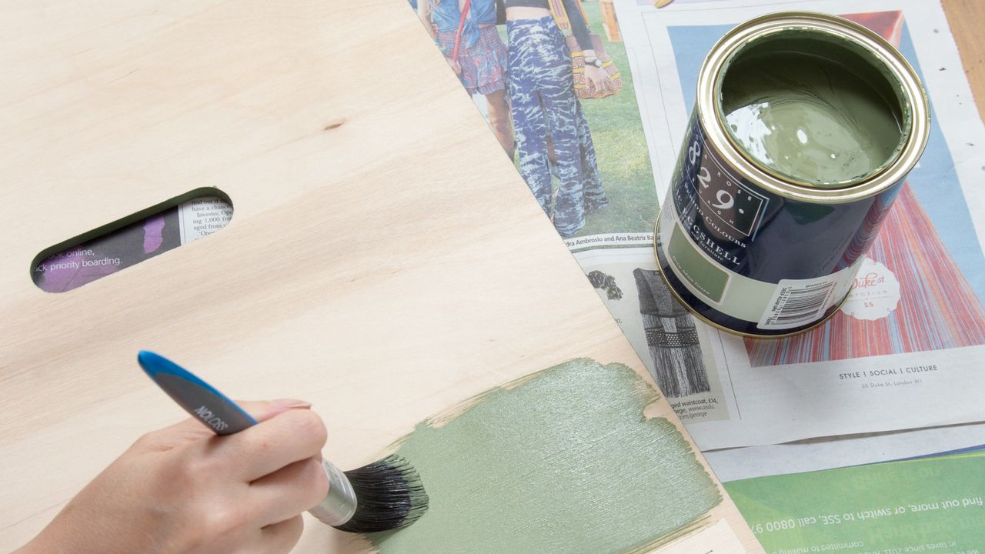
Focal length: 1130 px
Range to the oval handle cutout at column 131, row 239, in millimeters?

The range from the camera to the oval handle cutout at column 131, row 239 is 595 millimeters.

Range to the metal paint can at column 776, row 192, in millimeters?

The range from the camera to the metal paint can at column 776, row 192 is 486 millimeters.

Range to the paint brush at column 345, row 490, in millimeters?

The range from the camera to the paint brush at column 345, row 490 is 480 millimeters.

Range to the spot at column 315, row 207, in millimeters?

The range from the camera to the spot at column 315, row 207 is 558 millimeters.

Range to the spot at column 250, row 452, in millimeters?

The range from the camera to the spot at column 250, row 452 is 430 millimeters.

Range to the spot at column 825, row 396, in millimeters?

The range from the camera to the spot at column 825, row 396 is 622 millimeters.

